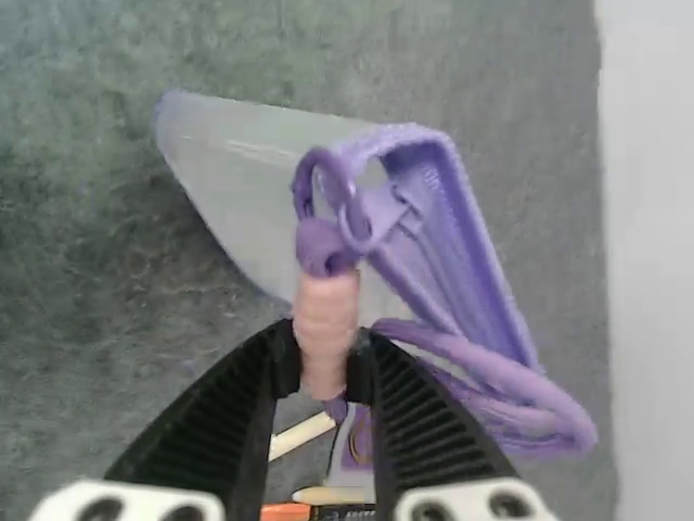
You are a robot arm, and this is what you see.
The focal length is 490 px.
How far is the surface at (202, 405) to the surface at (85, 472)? Roughly 22.4 cm in a straight line.
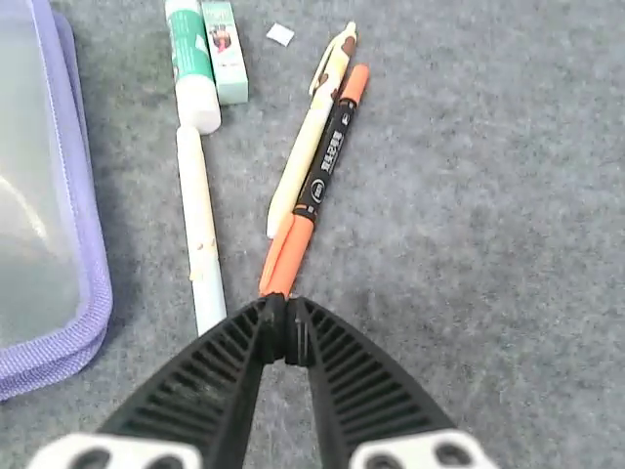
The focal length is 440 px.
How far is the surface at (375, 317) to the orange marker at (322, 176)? Roughly 6.8 cm in a straight line.
